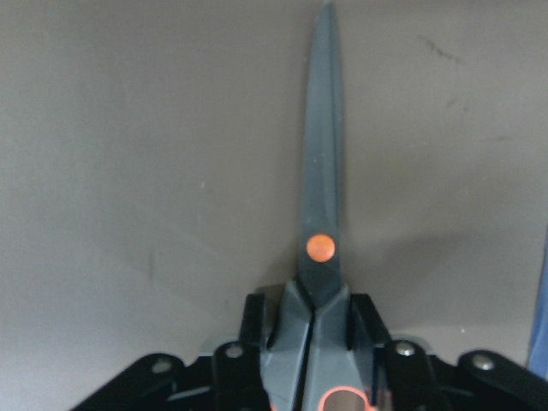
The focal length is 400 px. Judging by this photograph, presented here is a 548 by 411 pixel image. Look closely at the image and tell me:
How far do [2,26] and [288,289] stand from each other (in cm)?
13.1

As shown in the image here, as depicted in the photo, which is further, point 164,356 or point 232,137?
point 232,137

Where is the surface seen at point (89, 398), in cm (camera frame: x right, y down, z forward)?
(-4.5, 4.7, 9.5)

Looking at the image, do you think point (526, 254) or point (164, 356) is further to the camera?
point (526, 254)

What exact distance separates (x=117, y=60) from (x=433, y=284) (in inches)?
5.44

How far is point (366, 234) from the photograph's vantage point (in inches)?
5.73

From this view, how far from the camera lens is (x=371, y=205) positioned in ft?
0.470

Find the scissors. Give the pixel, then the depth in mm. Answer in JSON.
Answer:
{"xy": [321, 196], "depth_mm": 140}

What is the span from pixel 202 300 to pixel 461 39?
129mm

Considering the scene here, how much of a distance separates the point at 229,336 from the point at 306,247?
0.154 feet

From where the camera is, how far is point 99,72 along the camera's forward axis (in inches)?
5.20

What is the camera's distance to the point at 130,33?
130 mm

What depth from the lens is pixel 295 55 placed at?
13.2 centimetres

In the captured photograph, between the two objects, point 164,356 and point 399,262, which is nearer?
point 164,356

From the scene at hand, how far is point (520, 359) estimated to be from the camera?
0.516 feet

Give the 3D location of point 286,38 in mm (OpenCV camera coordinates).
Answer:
(3, -55, 131)

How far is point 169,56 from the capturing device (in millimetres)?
131

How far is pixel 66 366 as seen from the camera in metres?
0.155
